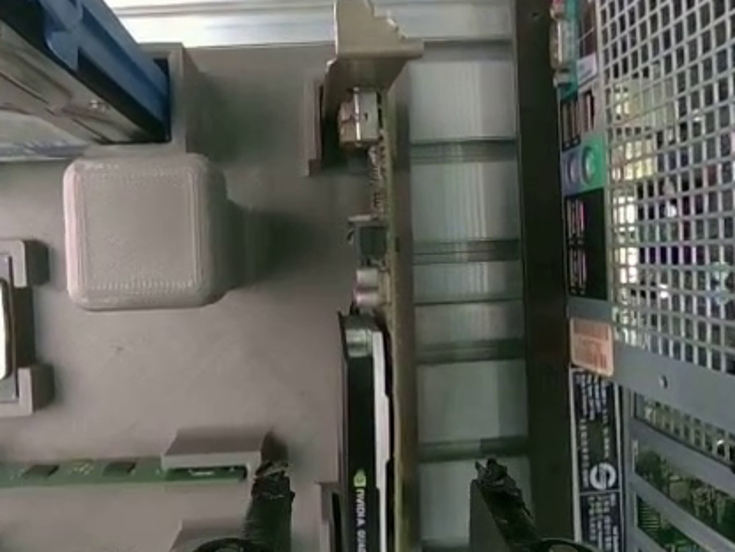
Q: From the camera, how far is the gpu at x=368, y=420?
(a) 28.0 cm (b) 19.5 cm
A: b
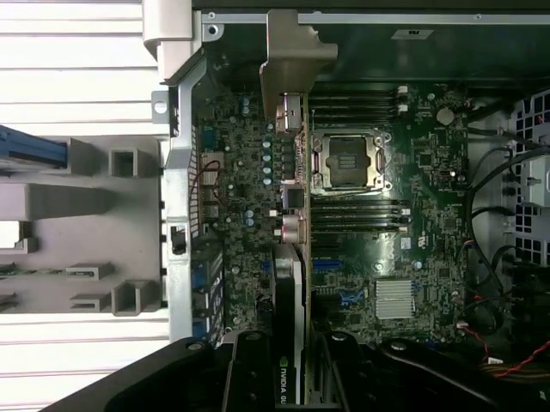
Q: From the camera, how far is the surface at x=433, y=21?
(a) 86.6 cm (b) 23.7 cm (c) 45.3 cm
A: b
